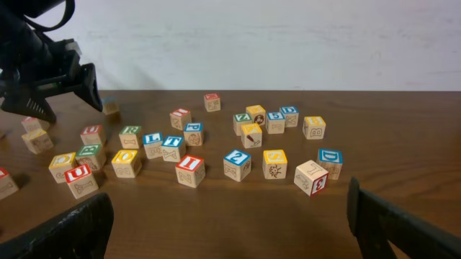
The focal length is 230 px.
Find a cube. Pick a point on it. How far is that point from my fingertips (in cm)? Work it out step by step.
Where the fingertips would meet: pixel (227, 214), depth: about 9.5 cm
Cube: pixel (311, 175), depth: about 29.6 cm
Forward = object depth - fingertip depth = 29.6 - 9.5 = 20.1 cm
Right of the fingertips: about 10.6 cm
Down from the fingertips: about 2.4 cm
Total distance = sqrt(forward^2 + right^2 + down^2) = sqrt(20.1^2 + 10.6^2 + 2.4^2) = 22.9 cm
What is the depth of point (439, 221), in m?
0.268
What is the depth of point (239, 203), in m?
0.300
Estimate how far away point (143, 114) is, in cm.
52.2
